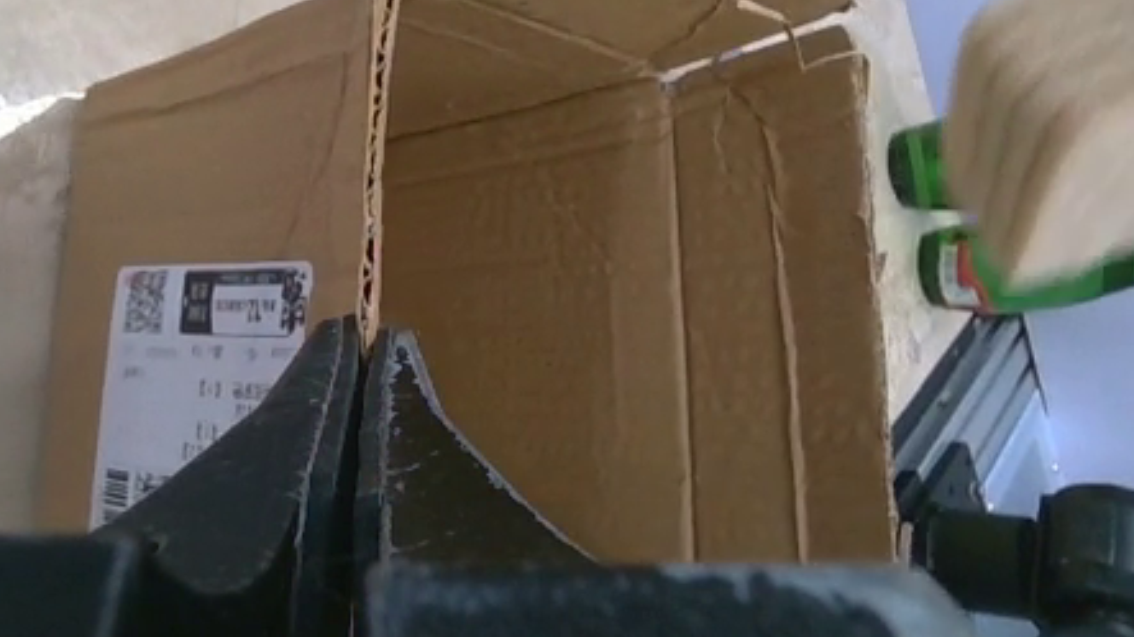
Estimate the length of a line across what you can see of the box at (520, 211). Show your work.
True size ≈ 20.0 cm
Edges: (70, 211), (869, 211)
Apparent size = 869 - 70 = 799 px
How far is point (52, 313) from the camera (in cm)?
29.1
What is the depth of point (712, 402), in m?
0.253
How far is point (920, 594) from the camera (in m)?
0.033
